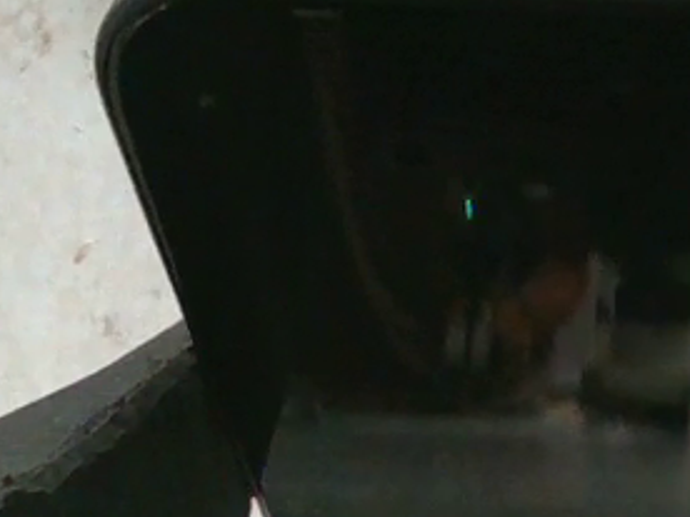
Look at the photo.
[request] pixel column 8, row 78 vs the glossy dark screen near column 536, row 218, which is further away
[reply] Pixel column 8, row 78.
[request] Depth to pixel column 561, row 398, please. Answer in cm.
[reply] About 10.9cm.
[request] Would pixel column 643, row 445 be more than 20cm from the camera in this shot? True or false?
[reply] False.
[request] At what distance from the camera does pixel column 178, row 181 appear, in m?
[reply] About 0.097m.
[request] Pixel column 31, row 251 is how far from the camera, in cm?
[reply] About 19.2cm.
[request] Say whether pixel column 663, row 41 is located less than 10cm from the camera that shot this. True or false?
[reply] True.
